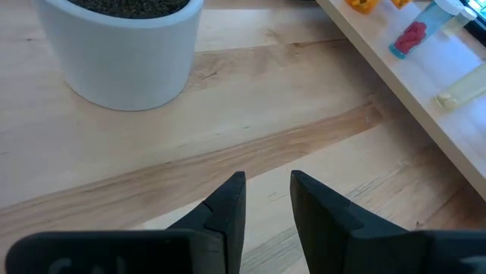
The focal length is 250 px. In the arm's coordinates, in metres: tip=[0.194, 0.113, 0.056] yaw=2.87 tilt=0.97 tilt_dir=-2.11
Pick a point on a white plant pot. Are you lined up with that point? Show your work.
White plant pot: at (125, 56)
Spot straight below the gripper: (225, 219)
Gap right in the picture ≈ -0.076 m
Gap up in the picture ≈ 0.067 m
Picture right, in the arm's axes = (cos(yaw), sin(yaw)) = (cos(2.87), sin(2.87)) = (-0.963, 0.268)
Picture up, in the arm's axes = (-sin(yaw), cos(yaw)) = (-0.268, -0.963)
Move = gap right × picture right + gap up × picture up = -0.076 × (-0.963, 0.268) + 0.067 × (-0.268, -0.963) = (0.055, -0.085) m
Goal = tip + move = (0.194, 0.113) + (0.055, -0.085) = (0.249, 0.028) m
Distance to move = √(0.055² + (-0.085)²) = 0.101 m
Lined up (within 0.02 m)? 0.101 ≥ 0.02, so no
